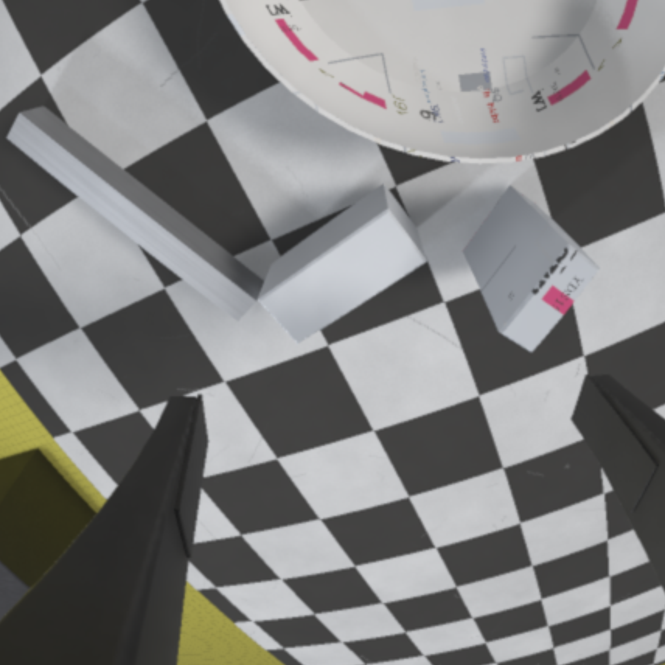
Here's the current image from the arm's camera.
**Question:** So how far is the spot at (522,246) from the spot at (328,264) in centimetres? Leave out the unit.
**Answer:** 6

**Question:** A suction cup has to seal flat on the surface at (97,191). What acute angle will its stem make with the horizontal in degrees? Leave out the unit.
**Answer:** 90

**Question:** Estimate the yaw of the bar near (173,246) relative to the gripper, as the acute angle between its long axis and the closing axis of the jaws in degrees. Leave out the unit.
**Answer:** 40

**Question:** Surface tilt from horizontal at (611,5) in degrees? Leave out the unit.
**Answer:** 47

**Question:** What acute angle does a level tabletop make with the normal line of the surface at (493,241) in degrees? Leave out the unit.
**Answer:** 0

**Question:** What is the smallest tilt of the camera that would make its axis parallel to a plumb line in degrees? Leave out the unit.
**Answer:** 31

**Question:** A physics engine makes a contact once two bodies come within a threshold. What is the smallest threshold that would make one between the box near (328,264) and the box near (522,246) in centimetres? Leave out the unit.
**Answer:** 2

